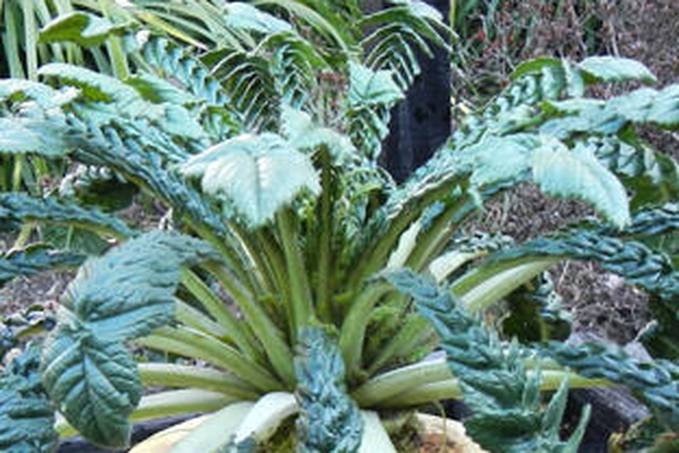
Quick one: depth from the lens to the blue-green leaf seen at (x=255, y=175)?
Approx. 1.23 m.

